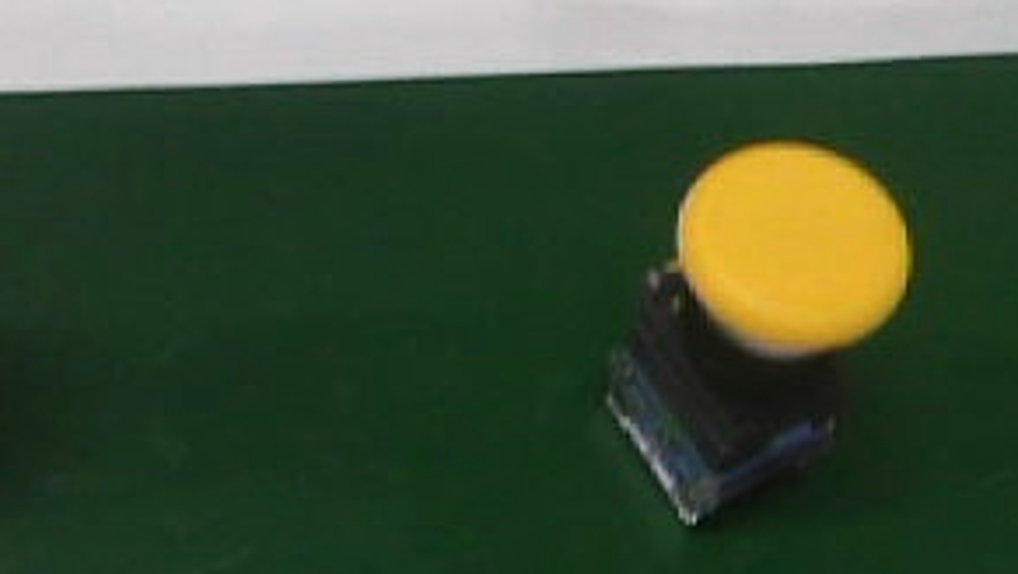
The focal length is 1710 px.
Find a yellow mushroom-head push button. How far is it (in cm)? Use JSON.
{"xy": [792, 264], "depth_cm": 26.4}
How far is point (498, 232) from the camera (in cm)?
35.4
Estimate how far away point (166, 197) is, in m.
0.348
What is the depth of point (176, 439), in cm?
32.6
